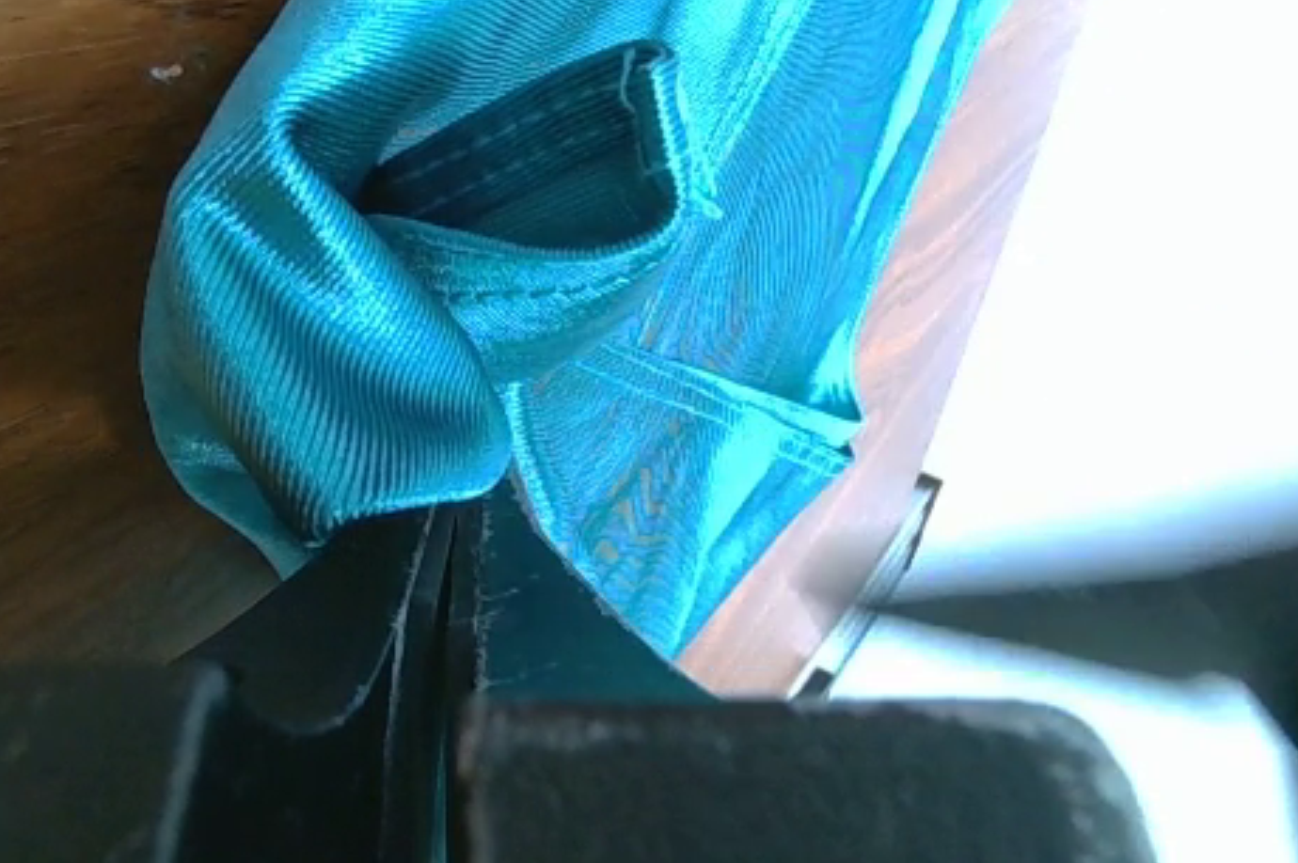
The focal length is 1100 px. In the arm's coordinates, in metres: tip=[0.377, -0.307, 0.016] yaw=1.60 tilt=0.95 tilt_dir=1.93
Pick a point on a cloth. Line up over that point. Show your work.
Cloth: pixel (540, 207)
Spot straight below the gripper: (426, 435)
Error right in the picture ≈ 0.003 m
Error up in the picture ≈ 0.040 m
Picture right, in the arm's axes = (cos(yaw), sin(yaw)) = (cos(1.60), sin(1.60)) = (-0.029, 1.000)
Picture up, in the arm's axes = (-sin(yaw), cos(yaw)) = (-1.000, -0.029)
Move = error right * picture right + error up * picture up = 0.003 * (-0.029, 1.000) + 0.040 * (-1.000, -0.029) = (-0.040, 0.002) m
New position = tip + move = (0.377, -0.307) + (-0.040, 0.002) = (0.337, -0.305) m
Length of the move = sqrt((-0.040)^2 + 0.002^2) = 0.040 m
Lined up before moving (within 0.02 m)? 0.040 >= 0.02, so no
